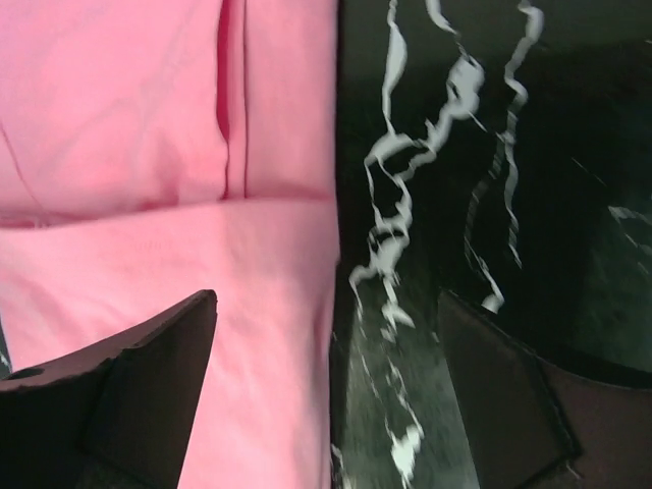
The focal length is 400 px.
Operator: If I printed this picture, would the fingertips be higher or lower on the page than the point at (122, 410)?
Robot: In the picture, the fingertips appear higher than the point at (122, 410).
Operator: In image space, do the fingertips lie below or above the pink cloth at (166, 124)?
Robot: In the frame, the fingertips are below the pink cloth at (166, 124).
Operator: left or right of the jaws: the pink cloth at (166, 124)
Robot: Should be left.
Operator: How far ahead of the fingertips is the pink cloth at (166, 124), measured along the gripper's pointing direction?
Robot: The pink cloth at (166, 124) is 0.077 m ahead.
